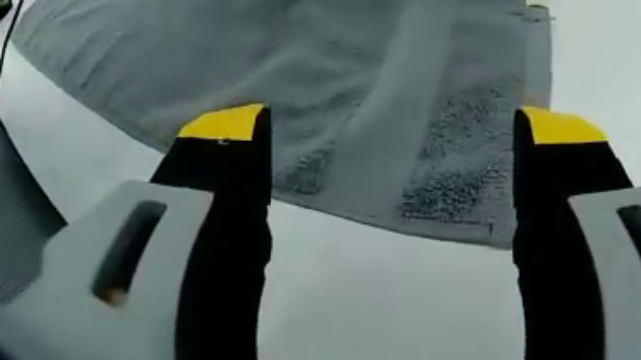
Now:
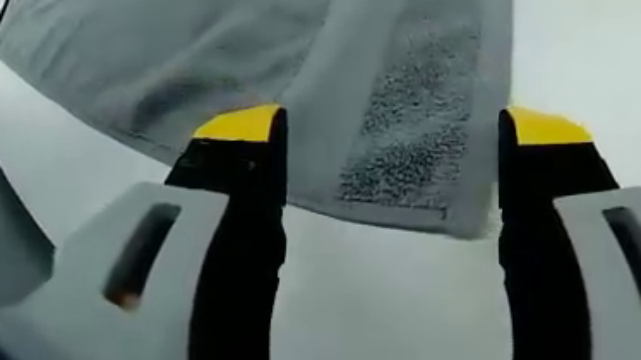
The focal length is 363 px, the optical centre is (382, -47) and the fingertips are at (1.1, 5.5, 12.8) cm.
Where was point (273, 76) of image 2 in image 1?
[335, 105]
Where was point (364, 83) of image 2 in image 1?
[421, 114]
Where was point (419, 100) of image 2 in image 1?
[471, 132]
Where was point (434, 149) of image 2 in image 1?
[485, 174]
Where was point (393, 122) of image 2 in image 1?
[449, 151]
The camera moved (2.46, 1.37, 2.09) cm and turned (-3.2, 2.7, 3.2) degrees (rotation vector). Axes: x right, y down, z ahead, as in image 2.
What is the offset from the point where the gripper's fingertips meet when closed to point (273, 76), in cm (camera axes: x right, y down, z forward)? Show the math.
Match in image 1: (335, 105)
Lens distortion: too large to triangulate
Depth by eye ≈ 16.8 cm
Right of the camera ≈ -5.5 cm
Down from the camera ≈ 6.2 cm
From the fingertips = (right, down, depth) − fingertips = (-5.5, 6.2, 16.8) − (1.1, 5.5, 12.8) = (-6.6, 0.7, 4.0) cm
Between the fingers? no
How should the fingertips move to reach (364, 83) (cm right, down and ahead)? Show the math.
Match in image 1: (421, 114)
Lens distortion: too large to triangulate
Depth by eye ≈ 15.5 cm
Right of the camera ≈ -0.8 cm
Down from the camera ≈ 5.8 cm
From the fingertips = (right, down, depth) − fingertips = (-0.8, 5.8, 15.5) − (1.1, 5.5, 12.8) = (-1.9, 0.3, 2.7) cm
Between the fingers? no
